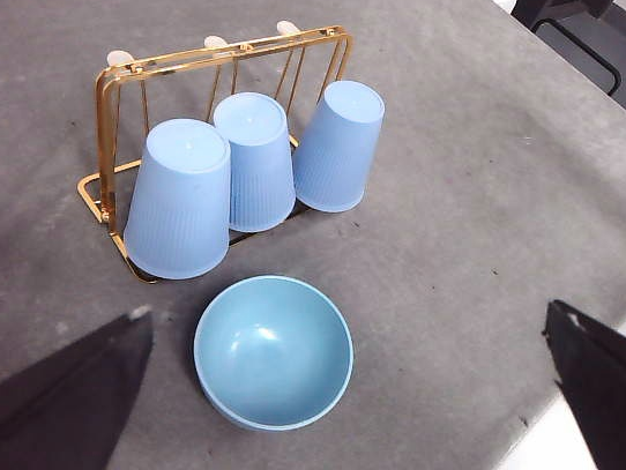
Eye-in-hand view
[request] How far are the pincers' tips from the cup at (176, 233)? (in centimeters) Answer in JSON.
[reply] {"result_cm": 29.3}
[request] Robot, how far forward along the gripper's pointing direction is the bowl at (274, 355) from your fingertips? (in centimeters) Answer in JSON.
[reply] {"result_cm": 25.8}
[request] If the end effector should aim straight at the bowl, what in-plane move is needed? (in centimeters) Answer in JSON. Use signs: + is right and up.
[reply] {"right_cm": -6.5, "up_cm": -20.9}
